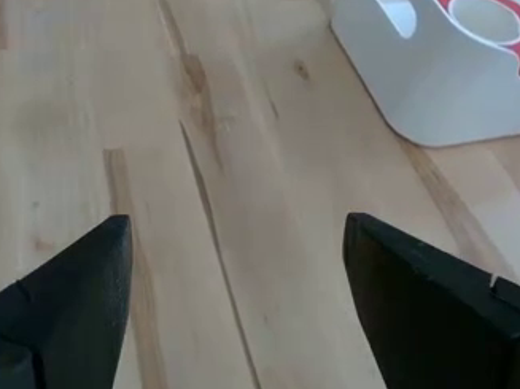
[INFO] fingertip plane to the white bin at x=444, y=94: 15.9 centimeters.
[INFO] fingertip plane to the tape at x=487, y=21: 20.6 centimeters.
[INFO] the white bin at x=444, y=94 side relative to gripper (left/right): Right.
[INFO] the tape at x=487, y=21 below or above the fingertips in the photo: Above.
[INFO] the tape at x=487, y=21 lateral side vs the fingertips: Right.
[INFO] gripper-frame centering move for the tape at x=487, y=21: Right 15.2 centimeters, then up 2.5 centimeters.
